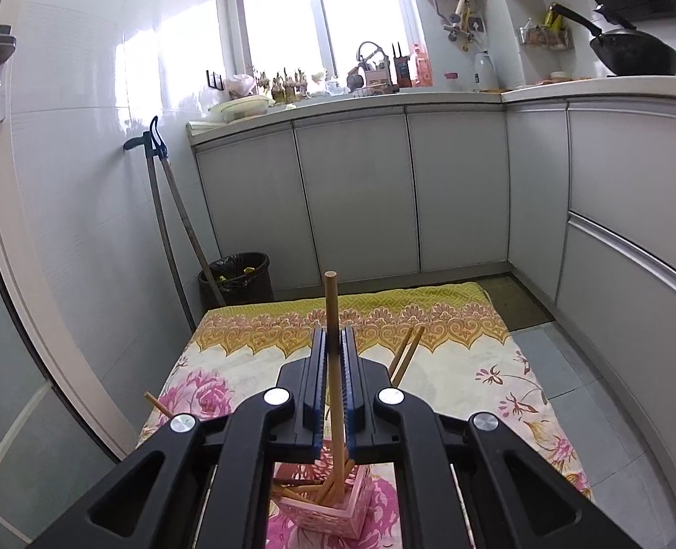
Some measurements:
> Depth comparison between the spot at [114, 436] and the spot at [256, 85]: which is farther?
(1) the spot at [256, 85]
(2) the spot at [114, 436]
1
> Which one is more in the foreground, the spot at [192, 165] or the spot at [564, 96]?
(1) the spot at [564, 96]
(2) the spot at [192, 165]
1
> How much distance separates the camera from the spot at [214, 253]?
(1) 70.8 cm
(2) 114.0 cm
2
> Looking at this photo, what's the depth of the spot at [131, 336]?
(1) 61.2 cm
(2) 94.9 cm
1
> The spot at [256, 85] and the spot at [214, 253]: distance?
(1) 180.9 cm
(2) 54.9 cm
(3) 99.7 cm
3
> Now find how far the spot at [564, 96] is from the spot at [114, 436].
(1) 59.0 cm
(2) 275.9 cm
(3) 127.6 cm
3
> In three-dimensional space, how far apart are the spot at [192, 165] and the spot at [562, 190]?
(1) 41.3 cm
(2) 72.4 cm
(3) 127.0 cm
3
